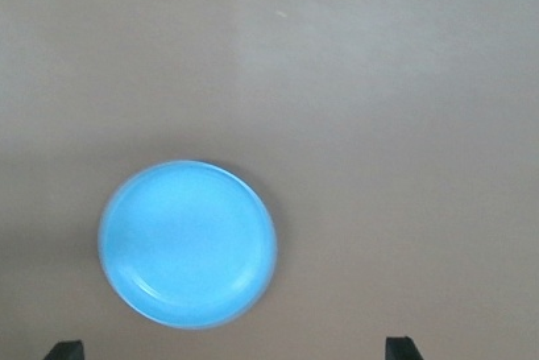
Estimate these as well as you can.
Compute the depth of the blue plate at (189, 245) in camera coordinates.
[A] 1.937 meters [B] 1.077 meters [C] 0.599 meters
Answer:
[C] 0.599 meters
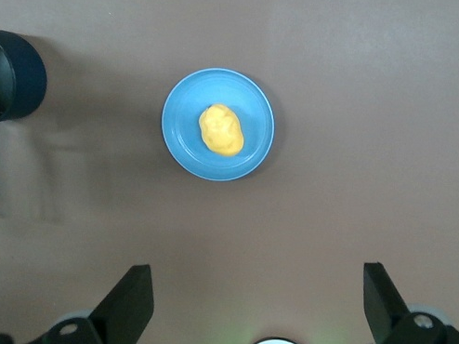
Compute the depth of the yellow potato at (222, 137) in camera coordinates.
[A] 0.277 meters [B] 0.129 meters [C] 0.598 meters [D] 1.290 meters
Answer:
[C] 0.598 meters
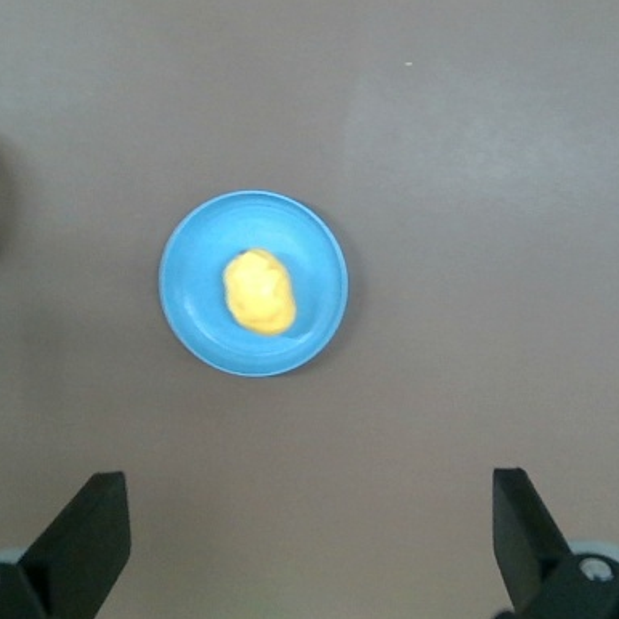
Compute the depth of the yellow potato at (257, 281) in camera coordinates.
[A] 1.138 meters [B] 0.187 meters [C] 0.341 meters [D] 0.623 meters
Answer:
[D] 0.623 meters
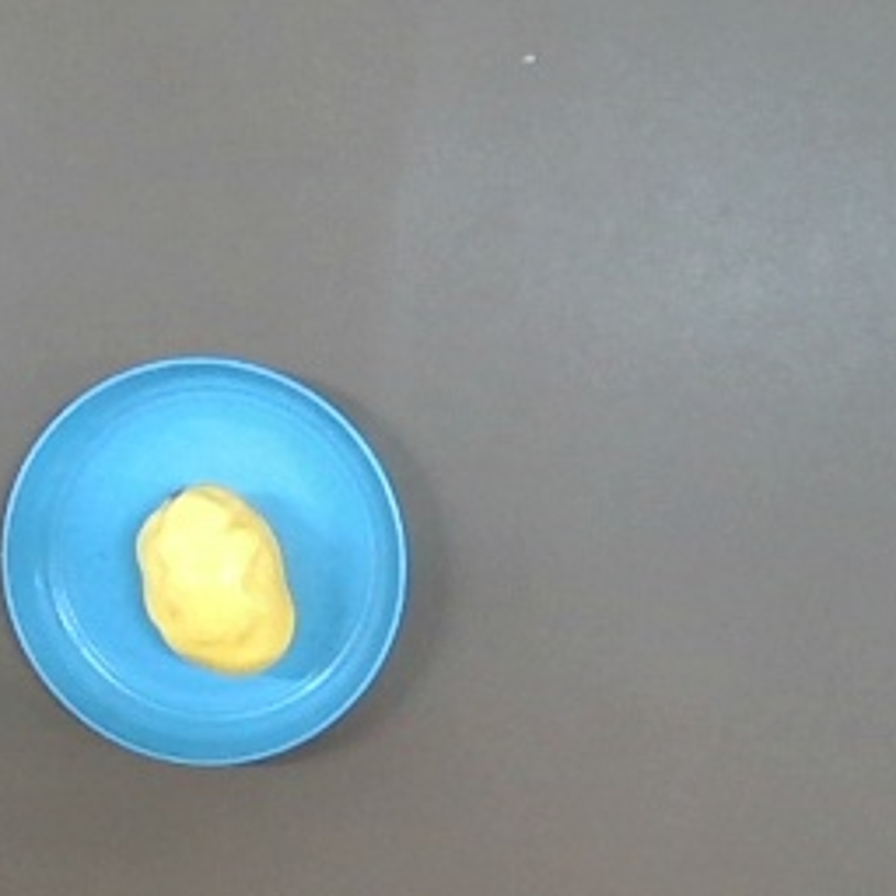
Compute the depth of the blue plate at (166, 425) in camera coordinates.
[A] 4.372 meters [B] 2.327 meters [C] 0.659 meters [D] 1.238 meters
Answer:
[C] 0.659 meters
